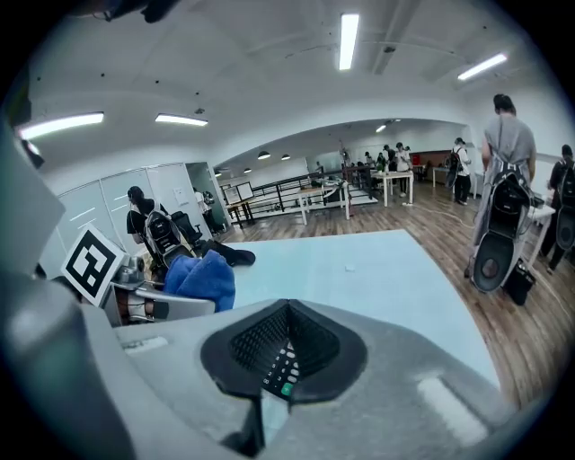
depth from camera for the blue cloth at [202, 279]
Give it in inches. 5.8 inches
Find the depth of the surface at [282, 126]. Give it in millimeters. 3037 millimeters
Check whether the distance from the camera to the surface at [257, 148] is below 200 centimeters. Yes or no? no
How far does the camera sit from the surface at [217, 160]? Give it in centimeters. 382.0 centimeters
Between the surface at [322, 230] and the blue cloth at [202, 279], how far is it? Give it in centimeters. 247.4 centimeters
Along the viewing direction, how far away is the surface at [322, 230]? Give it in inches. 98.7 inches
